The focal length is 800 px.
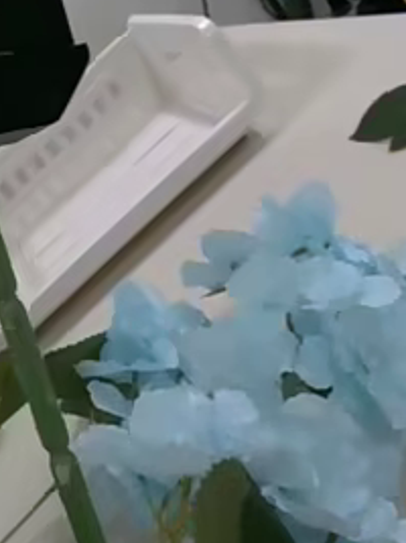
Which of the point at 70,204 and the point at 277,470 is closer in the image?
the point at 277,470

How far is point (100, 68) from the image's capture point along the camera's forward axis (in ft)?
3.055

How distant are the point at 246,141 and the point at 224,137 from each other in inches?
1.78

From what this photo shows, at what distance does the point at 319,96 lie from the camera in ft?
2.496

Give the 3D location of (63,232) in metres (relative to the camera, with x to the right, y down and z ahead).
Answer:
(-0.158, -0.044, 0.894)

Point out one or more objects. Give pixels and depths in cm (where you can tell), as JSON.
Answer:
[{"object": "long jointed stem", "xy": [39, 397]}, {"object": "blue flowers", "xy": [303, 375], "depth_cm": 37.7}]

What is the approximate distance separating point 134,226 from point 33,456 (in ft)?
0.774

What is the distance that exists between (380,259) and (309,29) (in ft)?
1.846

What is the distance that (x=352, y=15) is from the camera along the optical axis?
1252 millimetres

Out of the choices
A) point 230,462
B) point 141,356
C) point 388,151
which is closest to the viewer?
point 230,462

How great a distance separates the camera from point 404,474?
0.393m

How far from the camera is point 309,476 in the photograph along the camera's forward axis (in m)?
0.292

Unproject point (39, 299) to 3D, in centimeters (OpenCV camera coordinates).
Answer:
(-15.3, 2.6, 73.8)

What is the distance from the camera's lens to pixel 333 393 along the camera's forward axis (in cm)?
38.1

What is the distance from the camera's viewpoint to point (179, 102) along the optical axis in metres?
0.929

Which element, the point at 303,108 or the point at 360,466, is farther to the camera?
the point at 303,108

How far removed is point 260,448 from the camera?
0.976 ft

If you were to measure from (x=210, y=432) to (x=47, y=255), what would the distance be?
1.954ft
